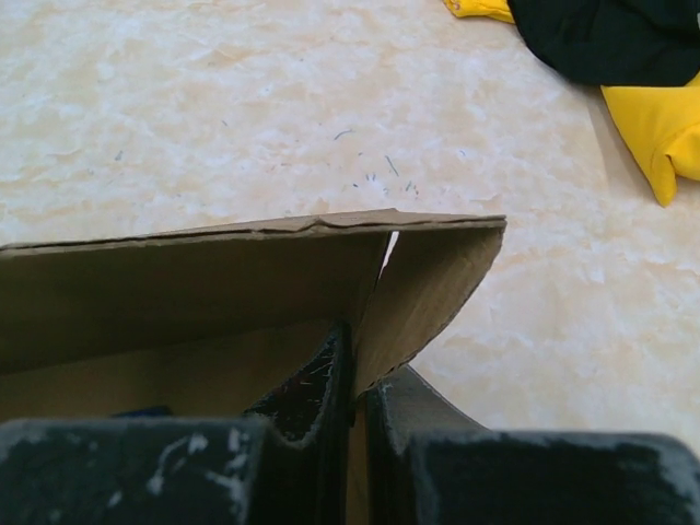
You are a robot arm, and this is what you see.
Operator: What is the depth value of the surface at 161,23?
Robot: 49.0 centimeters
Operator: The surface at 144,31 and the surface at 308,329: which of them is farther from the lens?
Robot: the surface at 144,31
Operator: Which of the surface at 251,481 or the surface at 387,45 is the shorter distance from the camera?
Robot: the surface at 251,481
Operator: If I'm looking through this camera, how far away is the surface at 149,190?
Robot: 38.2 centimeters
